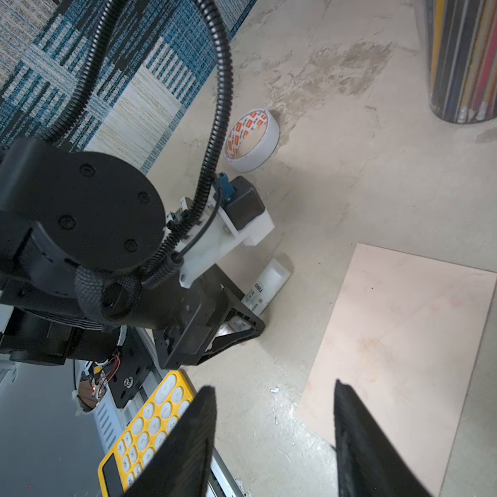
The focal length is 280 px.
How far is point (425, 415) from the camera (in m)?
0.200
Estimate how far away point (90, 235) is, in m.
0.129
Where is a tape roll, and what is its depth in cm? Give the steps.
Location: (261, 130)
Endpoints: (228, 160), (275, 120)
Apparent size = √((275 − 228)² + (160 − 120)²) = 62 px
Actual size ≈ 8.9 cm
Distance from the camera = focal length × actual size ÷ apparent size = 280 × 8.9 ÷ 62 = 40.2 cm
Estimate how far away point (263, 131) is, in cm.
42.2
